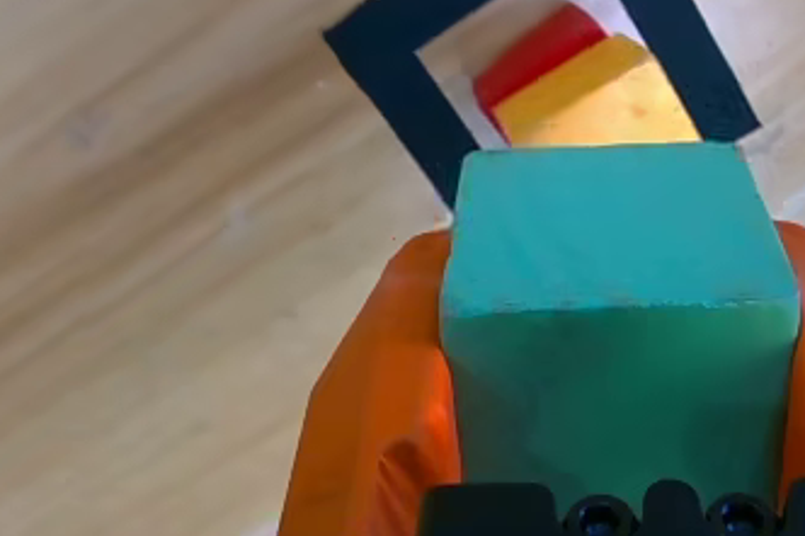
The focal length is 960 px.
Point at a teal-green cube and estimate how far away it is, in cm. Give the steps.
Position in the image: (617, 284)
Endpoints: (442, 333), (798, 321)
Span in the image = √((798 − 442)² + (333 − 321)²) = 356 px
Real span ≈ 4.1 cm
Distance from the camera = focal length × real span / span in the image = 960 × 4.1 / 356 = 11.1 cm
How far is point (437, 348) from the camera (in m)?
0.112
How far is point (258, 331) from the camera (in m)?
0.318
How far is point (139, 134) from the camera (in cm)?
29.4
